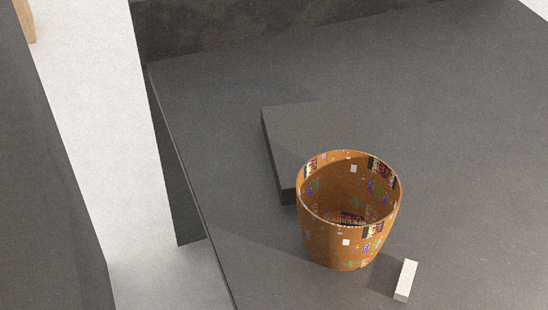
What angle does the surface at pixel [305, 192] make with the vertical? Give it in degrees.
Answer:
7 deg.
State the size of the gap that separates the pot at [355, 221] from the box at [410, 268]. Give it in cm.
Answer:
4 centimeters.
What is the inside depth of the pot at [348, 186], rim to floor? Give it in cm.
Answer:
14 centimeters.
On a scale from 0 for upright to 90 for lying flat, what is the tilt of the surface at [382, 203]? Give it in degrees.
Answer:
8 deg.
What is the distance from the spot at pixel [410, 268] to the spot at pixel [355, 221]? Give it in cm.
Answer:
14 centimeters.
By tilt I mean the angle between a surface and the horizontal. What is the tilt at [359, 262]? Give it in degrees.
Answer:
79 deg.
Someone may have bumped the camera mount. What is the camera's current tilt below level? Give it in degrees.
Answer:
45 deg.
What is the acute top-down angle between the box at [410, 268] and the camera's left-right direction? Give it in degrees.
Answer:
67 deg.
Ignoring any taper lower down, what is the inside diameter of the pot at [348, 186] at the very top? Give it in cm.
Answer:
16 centimeters.
